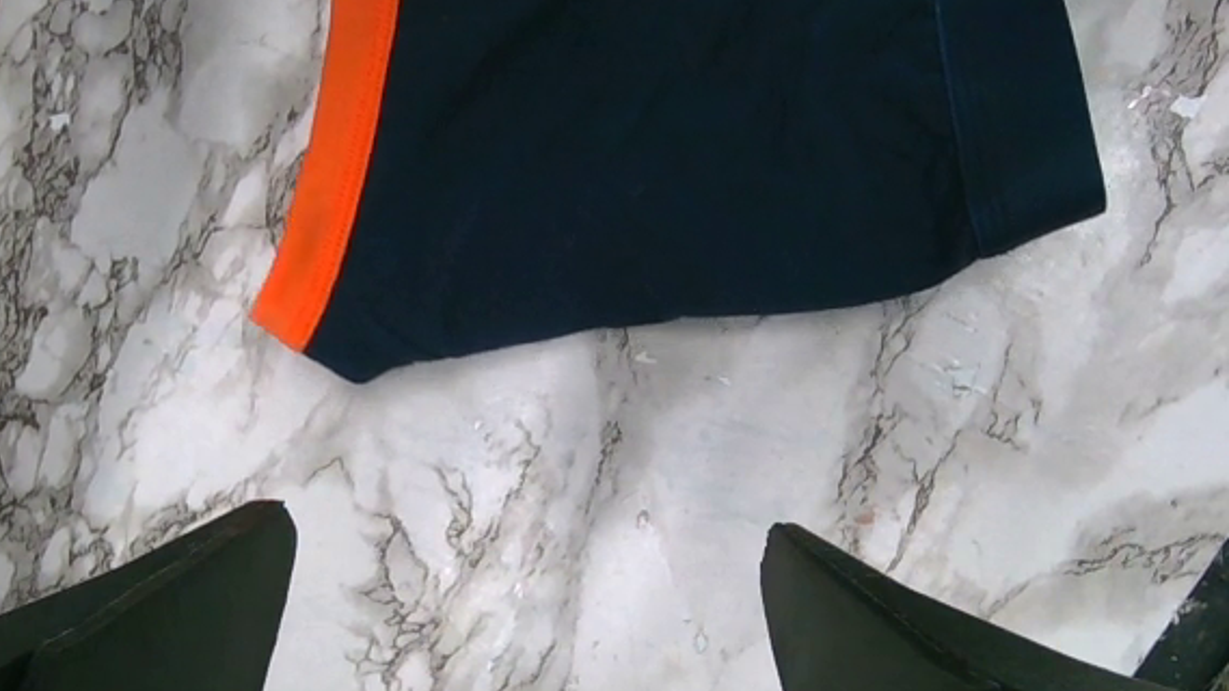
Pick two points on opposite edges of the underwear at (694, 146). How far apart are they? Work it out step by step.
True span ~ 22.5 cm
Endpoints: (309, 146), (1094, 146)
Span in pixels = 1094 - 309 = 785 px
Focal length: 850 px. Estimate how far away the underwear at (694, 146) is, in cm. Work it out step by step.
Depth = focal length * true span / span in pixels = 850 * 22.5 / 785 = 24.4 cm
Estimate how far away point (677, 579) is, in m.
0.273
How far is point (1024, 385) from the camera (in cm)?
24.8
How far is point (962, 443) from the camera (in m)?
0.253
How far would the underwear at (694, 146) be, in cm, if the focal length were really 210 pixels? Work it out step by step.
Depth = focal length * true span / span in pixels = 210 * 22.5 / 785 = 6.0 cm
